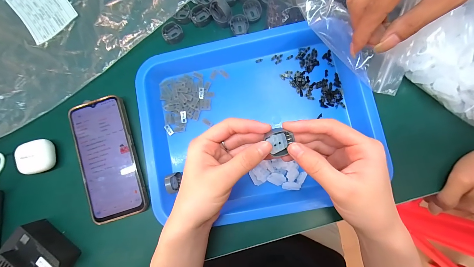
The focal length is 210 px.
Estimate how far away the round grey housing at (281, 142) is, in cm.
19.9
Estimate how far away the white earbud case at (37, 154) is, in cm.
29.4
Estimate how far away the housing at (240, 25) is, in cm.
29.7
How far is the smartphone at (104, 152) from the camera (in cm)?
29.0
